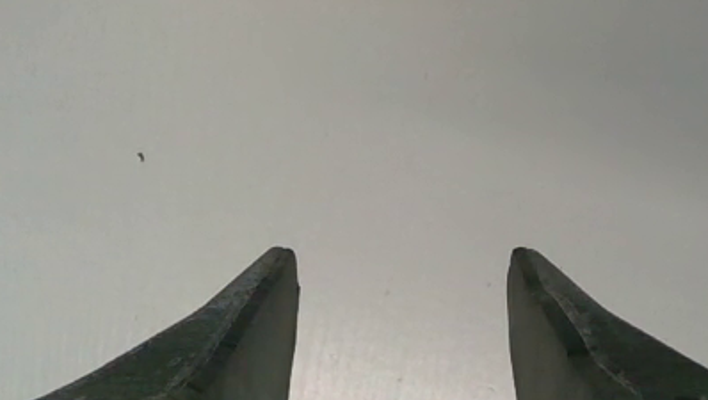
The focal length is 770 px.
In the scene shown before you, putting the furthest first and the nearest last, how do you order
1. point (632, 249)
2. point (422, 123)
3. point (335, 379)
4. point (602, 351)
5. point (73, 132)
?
point (73, 132) → point (335, 379) → point (422, 123) → point (632, 249) → point (602, 351)

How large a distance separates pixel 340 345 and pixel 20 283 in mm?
131

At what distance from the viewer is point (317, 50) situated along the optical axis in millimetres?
237

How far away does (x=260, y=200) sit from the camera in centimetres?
25.1

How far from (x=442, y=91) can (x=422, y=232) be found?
0.139 ft

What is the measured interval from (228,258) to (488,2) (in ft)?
0.39

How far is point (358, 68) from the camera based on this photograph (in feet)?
0.76

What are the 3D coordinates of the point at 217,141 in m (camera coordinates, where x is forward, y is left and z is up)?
(0.255, 0.044, 0.019)

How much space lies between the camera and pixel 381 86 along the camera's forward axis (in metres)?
0.23

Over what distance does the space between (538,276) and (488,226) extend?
0.10 m

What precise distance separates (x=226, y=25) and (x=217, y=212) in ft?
0.20

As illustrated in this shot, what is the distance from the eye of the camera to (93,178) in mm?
277

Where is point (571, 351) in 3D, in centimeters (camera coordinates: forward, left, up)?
(9.2, -2.7, -1.8)

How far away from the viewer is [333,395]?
0.25 metres

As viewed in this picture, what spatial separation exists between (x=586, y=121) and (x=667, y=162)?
0.080ft

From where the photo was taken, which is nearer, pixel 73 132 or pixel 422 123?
pixel 422 123

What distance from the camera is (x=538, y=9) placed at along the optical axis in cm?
20.9

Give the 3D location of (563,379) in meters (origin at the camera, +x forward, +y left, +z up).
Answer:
(0.095, -0.026, -0.023)

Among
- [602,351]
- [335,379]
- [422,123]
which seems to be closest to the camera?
[602,351]

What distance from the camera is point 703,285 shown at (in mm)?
199

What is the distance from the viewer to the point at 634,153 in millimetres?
203

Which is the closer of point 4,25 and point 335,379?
point 335,379

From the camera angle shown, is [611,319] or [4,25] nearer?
[611,319]
